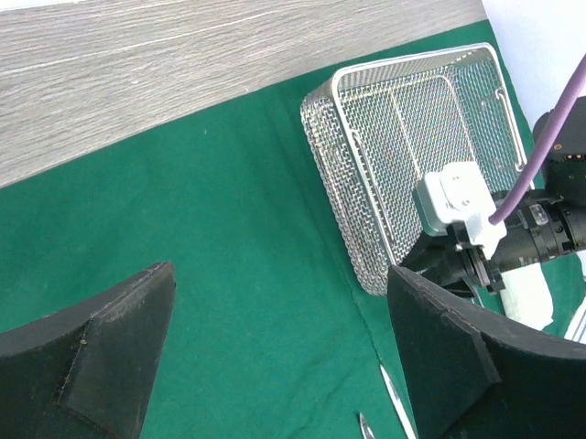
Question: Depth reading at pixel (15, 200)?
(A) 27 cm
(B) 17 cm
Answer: A

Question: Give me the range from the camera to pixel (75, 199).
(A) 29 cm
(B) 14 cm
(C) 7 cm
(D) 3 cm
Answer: A

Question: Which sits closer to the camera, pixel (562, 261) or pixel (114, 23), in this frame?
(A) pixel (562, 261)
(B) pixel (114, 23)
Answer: B

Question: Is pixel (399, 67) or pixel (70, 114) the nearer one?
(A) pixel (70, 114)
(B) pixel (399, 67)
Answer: A

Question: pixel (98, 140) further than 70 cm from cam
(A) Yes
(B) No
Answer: B

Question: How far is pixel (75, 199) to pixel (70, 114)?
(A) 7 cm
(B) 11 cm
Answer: A

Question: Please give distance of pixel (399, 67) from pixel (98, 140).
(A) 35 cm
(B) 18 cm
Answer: A

